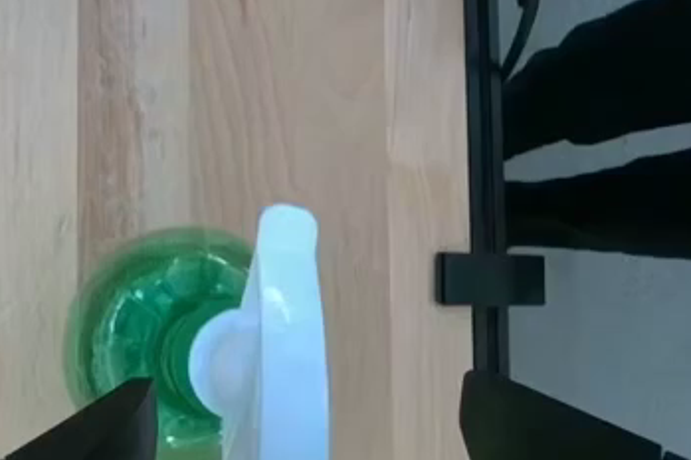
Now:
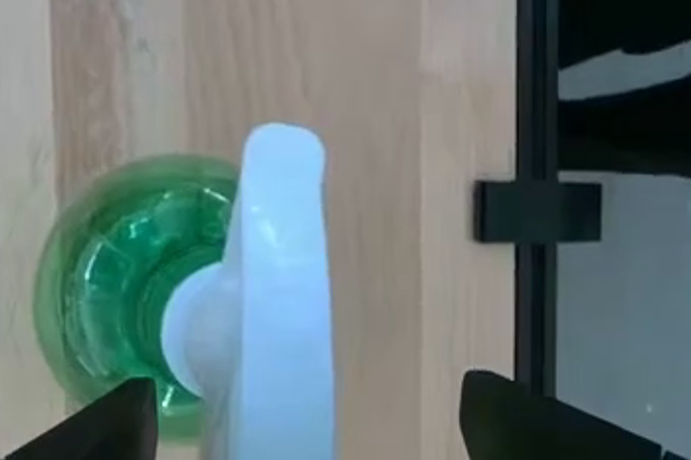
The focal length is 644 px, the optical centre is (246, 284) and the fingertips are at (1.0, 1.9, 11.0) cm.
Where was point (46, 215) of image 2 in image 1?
[68, 276]
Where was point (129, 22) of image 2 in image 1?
[142, 115]
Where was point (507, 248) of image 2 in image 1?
[465, 310]
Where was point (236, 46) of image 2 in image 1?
[232, 136]
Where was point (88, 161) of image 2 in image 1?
[104, 230]
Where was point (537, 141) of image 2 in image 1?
[488, 219]
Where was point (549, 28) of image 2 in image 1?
[494, 125]
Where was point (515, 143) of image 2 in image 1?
[469, 221]
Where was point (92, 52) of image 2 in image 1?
[110, 140]
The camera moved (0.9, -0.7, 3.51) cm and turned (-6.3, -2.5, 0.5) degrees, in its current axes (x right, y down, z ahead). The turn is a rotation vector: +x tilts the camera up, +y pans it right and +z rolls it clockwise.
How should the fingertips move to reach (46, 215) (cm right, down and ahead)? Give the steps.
Match in image 1: (68, 276)
Lens distortion: small
Without the rotation = (68, 276) rotated by (6.3, 2.5, -0.5) degrees = (96, 207)
Disparity in x = 96 - 46 = 50 px
Pixels from centre = 96 - 246 = -150 px
Depth = (focal length * move right - pixels from centre * move ahead) / disparity = (644 * 0.9 - (-150) * 3.51) / 50 = (579.6 - (-526.5)) / 50 = 1106.1 / 50 = 22.1 cm
Right of the camera = (x - centre x) * depth / focal length = (46 - 246) * 22.1 / 644 = -6.9 cm
Down from the camera = (y - centre y) * depth / focal length = (215 - 284) * 22.1 / 644 = -2.4 cm
From the fingertips = (right, down, depth) - fingertips = (-6.9, -2.4, 22.1) - (1.0, 1.9, 11.0) = (-7.9, -4.3, 11.1) cm
Between the fingers? no
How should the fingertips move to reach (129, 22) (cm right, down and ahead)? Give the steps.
Match in image 1: (142, 115)
Lens distortion: small
Without the rotation = (142, 115) rotated by (6.3, 2.5, -0.5) degrees = (166, 39)
Disparity in x = 166 - 129 = 37 px
Pixels from centre = 166 - 246 = -80 px
Depth = (focal length * move right - pixels from centre * move ahead) / disparity = (644 * 0.9 - (-80) * 3.51) / 37 = (579.6 - (-280.8)) / 37 = 860.4 / 37 = 23.3 cm
Right of the camera = (x - centre x) * depth / focal length = (129 - 246) * 23.3 / 644 = -4.2 cm
Down from the camera = (y - centre y) * depth / focal length = (22 - 284) * 23.3 / 644 = -9.5 cm
From the fingertips = (right, down, depth) - fingertips = (-4.2, -9.5, 23.3) - (1.0, 1.9, 11.0) = (-5.2, -11.4, 12.3) cm
Between the fingers? no
